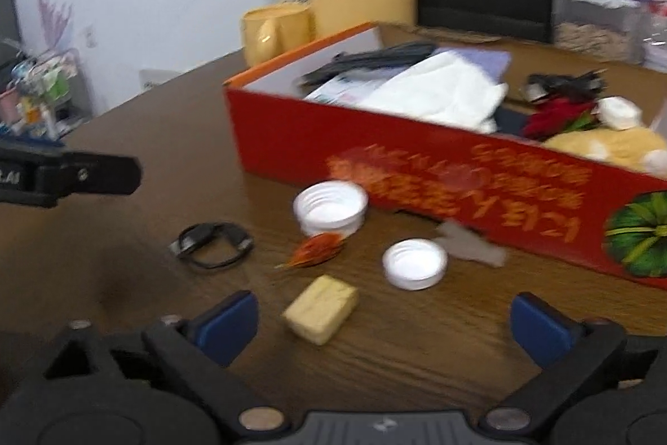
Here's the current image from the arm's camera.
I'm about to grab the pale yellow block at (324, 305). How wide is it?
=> ~2.4 cm.
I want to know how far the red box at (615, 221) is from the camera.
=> ~19.4 cm.
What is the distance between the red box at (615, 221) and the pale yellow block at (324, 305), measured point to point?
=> ~15.2 cm.
